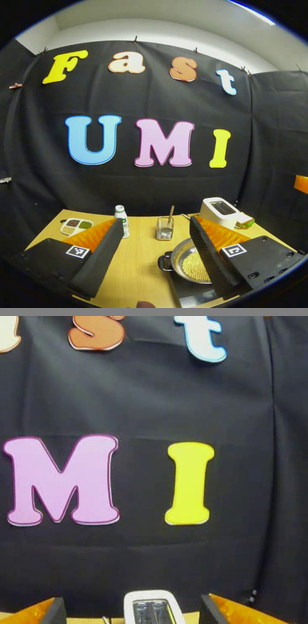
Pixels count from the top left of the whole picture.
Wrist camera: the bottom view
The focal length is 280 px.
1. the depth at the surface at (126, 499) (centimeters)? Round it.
Estimated at 88 centimeters.
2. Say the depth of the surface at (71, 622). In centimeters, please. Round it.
Roughly 67 centimeters from the viewpoint.
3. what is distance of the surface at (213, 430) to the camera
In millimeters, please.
Estimated at 961 millimeters.
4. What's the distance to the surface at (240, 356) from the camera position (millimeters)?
Depth: 1023 millimeters.
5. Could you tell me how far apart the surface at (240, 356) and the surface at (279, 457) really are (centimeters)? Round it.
That's roughly 51 centimeters.
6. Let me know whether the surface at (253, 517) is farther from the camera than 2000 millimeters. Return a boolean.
False
